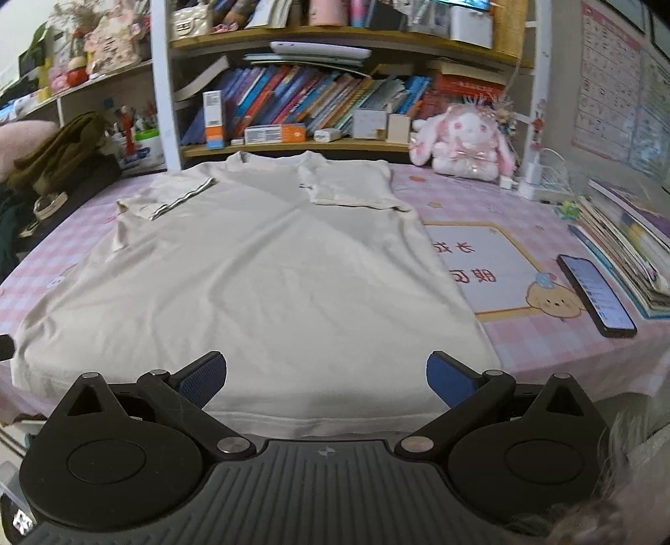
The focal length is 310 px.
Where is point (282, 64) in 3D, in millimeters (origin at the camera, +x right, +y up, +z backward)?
(-100, 521, -625)

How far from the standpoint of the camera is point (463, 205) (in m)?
0.498

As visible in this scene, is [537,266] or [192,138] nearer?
[537,266]

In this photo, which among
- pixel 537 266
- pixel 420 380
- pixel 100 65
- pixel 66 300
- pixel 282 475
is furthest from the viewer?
pixel 100 65

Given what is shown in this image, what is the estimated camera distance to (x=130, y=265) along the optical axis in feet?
1.115

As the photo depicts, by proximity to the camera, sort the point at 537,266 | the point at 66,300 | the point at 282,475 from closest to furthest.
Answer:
the point at 282,475 → the point at 66,300 → the point at 537,266

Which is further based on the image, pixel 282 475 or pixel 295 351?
pixel 295 351

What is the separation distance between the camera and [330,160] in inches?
25.94

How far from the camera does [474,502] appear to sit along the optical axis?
0.037 m

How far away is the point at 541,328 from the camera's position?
259mm

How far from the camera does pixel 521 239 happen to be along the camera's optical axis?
406mm

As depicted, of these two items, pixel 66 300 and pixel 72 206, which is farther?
pixel 72 206

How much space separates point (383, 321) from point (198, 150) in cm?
64.4

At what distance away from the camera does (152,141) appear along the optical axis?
0.687 m

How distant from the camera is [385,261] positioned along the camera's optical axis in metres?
0.334

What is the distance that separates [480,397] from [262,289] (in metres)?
0.258

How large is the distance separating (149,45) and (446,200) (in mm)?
801

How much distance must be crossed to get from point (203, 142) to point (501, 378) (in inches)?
32.89

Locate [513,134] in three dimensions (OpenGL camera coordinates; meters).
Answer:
(0.514, 0.394, -0.668)

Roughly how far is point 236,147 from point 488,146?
0.579m

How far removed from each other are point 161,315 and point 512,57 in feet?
2.920

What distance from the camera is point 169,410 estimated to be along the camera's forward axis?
6.6 cm

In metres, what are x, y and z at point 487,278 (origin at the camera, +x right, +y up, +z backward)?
(0.187, 0.001, -0.325)
